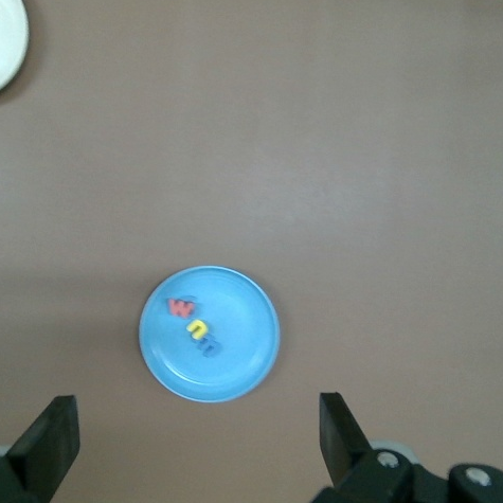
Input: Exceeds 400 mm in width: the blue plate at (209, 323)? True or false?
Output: False
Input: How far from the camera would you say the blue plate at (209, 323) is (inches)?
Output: 23.6 in
